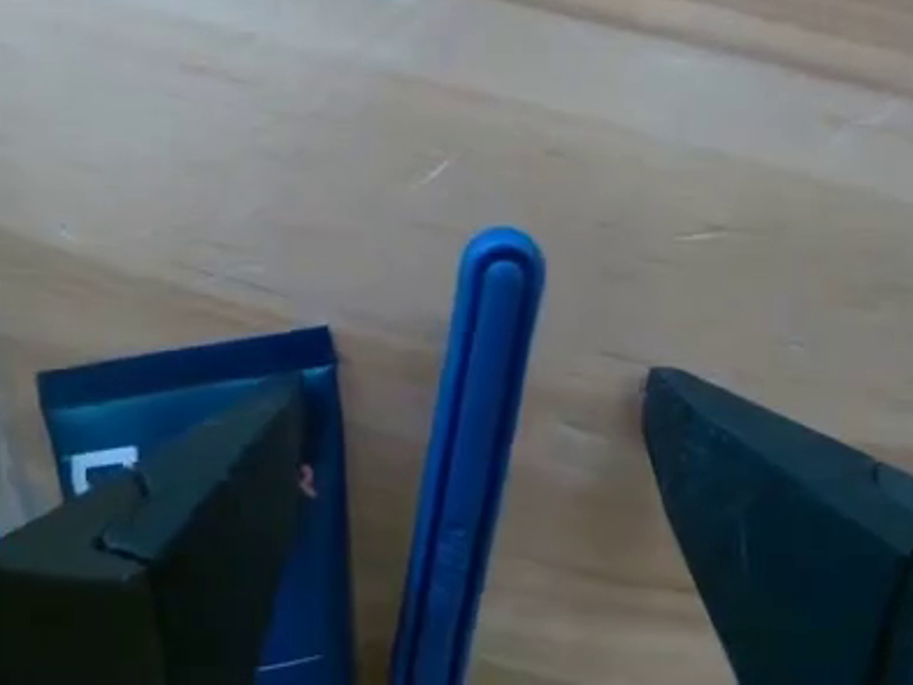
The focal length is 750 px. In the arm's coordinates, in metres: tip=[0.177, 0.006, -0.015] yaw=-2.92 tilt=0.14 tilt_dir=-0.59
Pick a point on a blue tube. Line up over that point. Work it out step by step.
Blue tube: at (477, 430)
Where the gripper would land: (490, 394)
Gap right in the picture ≈ -0.001 m
Gap up in the picture ≈ 0.000 m
Picture right, in the arm's axes = (cos(yaw), sin(yaw)) = (cos(-2.92), sin(-2.92)) = (-0.976, -0.220)
Picture up, in the arm's axes = (-sin(yaw), cos(yaw)) = (0.220, -0.976)
Move = gap right × picture right + gap up × picture up = -0.001 × (-0.976, -0.220) + 0.000 × (0.220, -0.976) = (0.001, 0.000) m
New position = tip + move = (0.177, 0.006) + (0.001, 0.000) = (0.178, 0.006) m
Distance to move = √(0.001² + 0.000²) = 0.001 m
Lined up before the move (within 0.02 m)? 0.001 < 0.02, so yes
